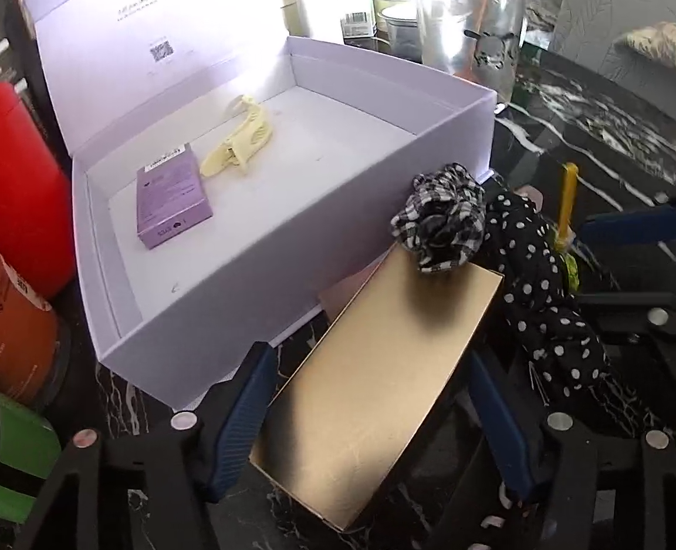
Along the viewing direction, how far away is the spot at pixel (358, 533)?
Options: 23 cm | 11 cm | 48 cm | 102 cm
11 cm
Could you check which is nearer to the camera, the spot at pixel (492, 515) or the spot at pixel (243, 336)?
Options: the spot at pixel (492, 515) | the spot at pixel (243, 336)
the spot at pixel (492, 515)
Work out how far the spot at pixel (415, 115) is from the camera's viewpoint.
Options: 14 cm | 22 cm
22 cm
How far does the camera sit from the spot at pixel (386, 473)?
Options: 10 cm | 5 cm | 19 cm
10 cm
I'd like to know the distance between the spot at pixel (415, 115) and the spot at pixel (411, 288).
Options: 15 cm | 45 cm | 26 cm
15 cm
